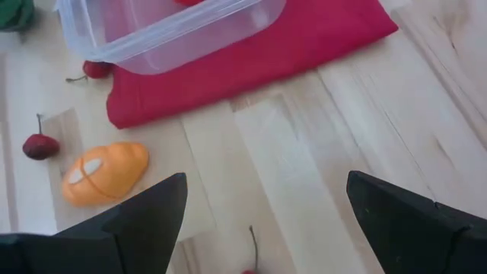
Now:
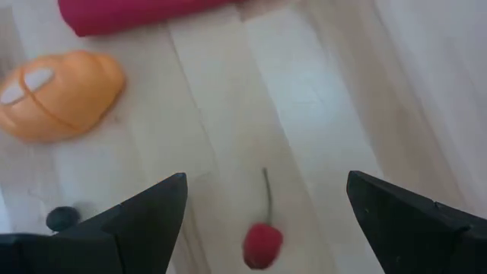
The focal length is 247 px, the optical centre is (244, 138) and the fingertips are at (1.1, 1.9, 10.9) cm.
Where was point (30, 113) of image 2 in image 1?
[85, 189]
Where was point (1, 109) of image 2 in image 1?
[67, 187]
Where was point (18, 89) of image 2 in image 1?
[79, 174]
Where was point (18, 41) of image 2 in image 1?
[78, 133]
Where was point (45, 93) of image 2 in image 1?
[96, 176]
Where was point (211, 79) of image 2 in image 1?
[212, 156]
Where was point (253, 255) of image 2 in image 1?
out of view
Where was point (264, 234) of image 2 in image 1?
out of view
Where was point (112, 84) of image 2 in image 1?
[140, 164]
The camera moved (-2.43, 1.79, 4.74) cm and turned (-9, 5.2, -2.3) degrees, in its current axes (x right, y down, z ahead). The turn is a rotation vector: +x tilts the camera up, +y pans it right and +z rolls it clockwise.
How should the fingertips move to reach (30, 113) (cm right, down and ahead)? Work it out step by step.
In image 1: (85, 189)
Lens distortion: small, but the shift is too small to rely on once the turn is undone
Depth ≈ 12.3 cm
Right of the camera ≈ -10.8 cm
Down from the camera ≈ -1.3 cm
Offset = (right, down, depth) - fingertips = (-10.8, -1.3, 12.3) - (1.1, 1.9, 10.9) = (-11.9, -3.2, 1.4) cm
Between the fingers? no
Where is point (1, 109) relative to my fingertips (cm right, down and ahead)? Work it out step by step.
In image 1: (67, 187)
Lens distortion: small
Corrected for the turn = (67, 187) rotated by (9, -5.2, 2.3) degrees = (33, 142)
Parallax in y = 142 - 109 = 33 px
Pixels from centre = 142 - 138 = 4 px
Depth = (focal length * move down - pixels from centre * move ahead) / parallax = (247 * 1.79 - 4 * 4.74) / 33 = (442.13 - 18.96) / 33 = 423.17 / 33 = 12.8 cm
Right of the camera = (x - centre x) * depth / focal length = (1 - 244) * 12.8 / 247 = -12.6 cm
Down from the camera = (y - centre y) * depth / focal length = (109 - 138) * 12.8 / 247 = -1.5 cm
Offset = (right, down, depth) - fingertips = (-12.6, -1.5, 12.8) - (1.1, 1.9, 10.9) = (-13.7, -3.4, 1.9) cm
Between the fingers? no
